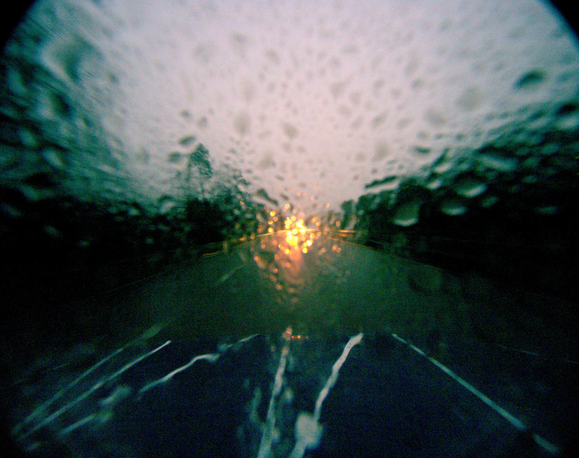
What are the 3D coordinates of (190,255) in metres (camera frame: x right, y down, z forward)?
(-7.28, 1.79, 14.81)

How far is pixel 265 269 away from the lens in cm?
839

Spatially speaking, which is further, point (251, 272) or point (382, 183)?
point (382, 183)

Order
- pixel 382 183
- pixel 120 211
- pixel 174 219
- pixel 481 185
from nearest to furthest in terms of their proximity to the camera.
pixel 120 211 < pixel 174 219 < pixel 481 185 < pixel 382 183

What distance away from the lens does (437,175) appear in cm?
3694

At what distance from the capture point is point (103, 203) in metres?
13.0

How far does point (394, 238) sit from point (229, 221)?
32926 millimetres

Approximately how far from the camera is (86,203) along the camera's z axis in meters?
11.9

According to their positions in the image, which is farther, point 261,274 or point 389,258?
point 389,258

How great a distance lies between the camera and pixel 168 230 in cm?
2294

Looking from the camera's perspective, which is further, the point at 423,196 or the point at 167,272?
the point at 423,196

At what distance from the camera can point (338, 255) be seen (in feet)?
40.2

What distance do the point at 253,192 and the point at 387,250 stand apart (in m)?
72.2

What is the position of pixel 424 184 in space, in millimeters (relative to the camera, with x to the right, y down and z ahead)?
(25683, -8951, 38947)

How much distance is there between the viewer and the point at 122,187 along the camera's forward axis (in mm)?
15053

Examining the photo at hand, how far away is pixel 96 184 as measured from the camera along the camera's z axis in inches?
516

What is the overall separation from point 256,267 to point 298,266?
72.5 inches

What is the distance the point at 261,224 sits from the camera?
199 feet

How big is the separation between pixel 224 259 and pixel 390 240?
1037 centimetres

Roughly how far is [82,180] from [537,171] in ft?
146

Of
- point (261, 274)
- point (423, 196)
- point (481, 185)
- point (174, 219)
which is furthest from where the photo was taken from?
point (423, 196)

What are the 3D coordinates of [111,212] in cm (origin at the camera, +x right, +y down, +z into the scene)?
(-1404, -145, 1590)

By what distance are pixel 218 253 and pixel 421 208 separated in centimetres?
3764
